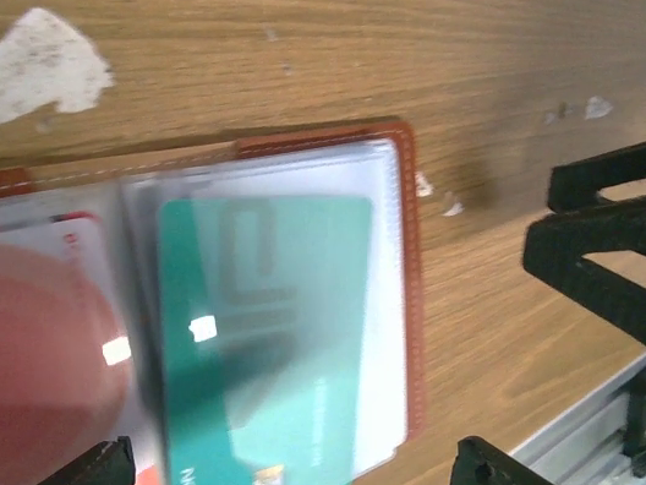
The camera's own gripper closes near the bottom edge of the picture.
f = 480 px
The teal credit card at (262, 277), left or right of the fingertips, and how much? Reply in plain English.
Compared with the fingertips, the teal credit card sits off to the side by 0.7 centimeters to the left.
Along the gripper's forward direction, how far do the fingertips have left to the teal credit card? Reply in plain English.
The approach-axis offset between the TCP and the teal credit card is 3.3 centimeters.
wrist cam says up or down from the gripper's centerline for the teal credit card? Reply in plain English.
In this camera frame, the fingers aim at the teal credit card once they move up.
